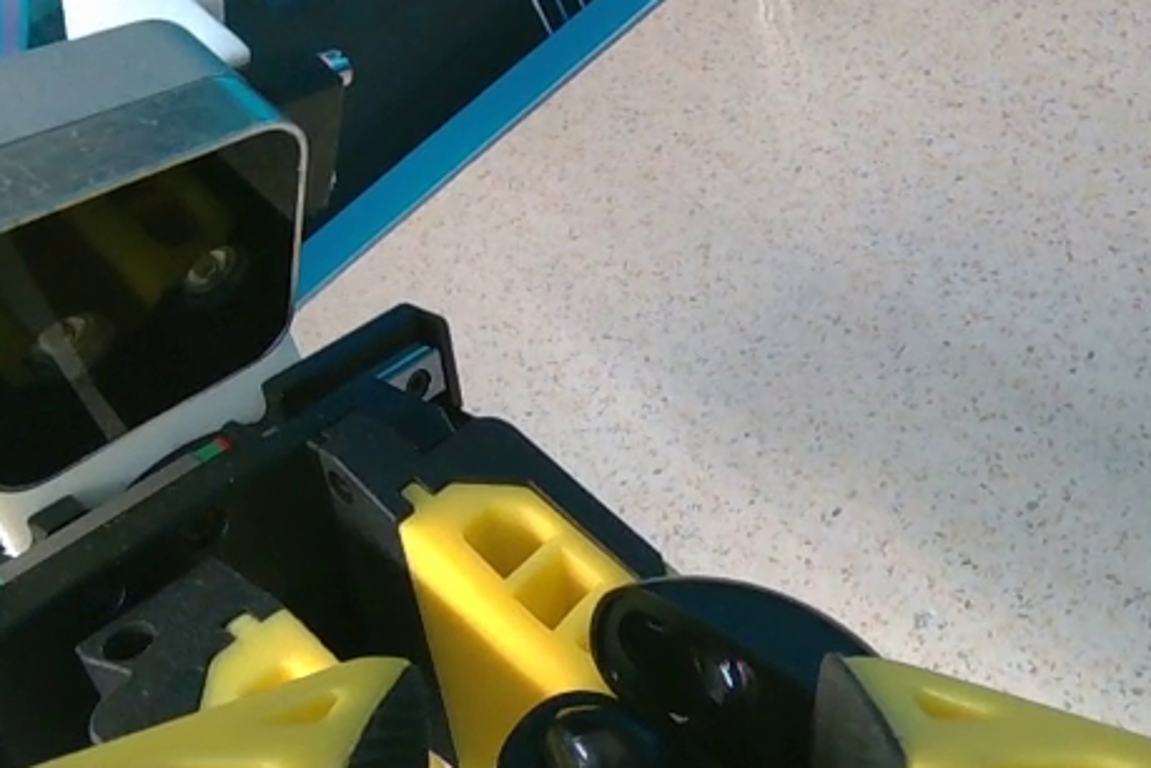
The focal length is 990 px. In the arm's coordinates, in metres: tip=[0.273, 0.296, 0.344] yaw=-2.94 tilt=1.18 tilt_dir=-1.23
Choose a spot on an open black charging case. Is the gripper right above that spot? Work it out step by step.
Open black charging case: pixel (733, 653)
Going straight down, the gripper lands at: (636, 723)
Offset right in the picture ≈ 0.011 m
Offset up in the picture ≈ 0.007 m
Picture right, in the arm's axes = (cos(yaw), sin(yaw)) = (cos(-2.94), sin(-2.94)) = (-0.980, -0.200)
Picture up, in the arm's axes = (-sin(yaw), cos(yaw)) = (0.200, -0.980)
Move = offset right × picture right + offset up × picture up = 0.011 × (-0.980, -0.200) + 0.007 × (0.200, -0.980) = (-0.009, -0.009) m
New position = tip + move = (0.273, 0.296) + (-0.009, -0.009) = (0.264, 0.287) m
Length of the move = √((-0.009)² + (-0.009)²) = 0.013 m
Lined up (within 0.02 m)? 0.013 < 0.02, so yes
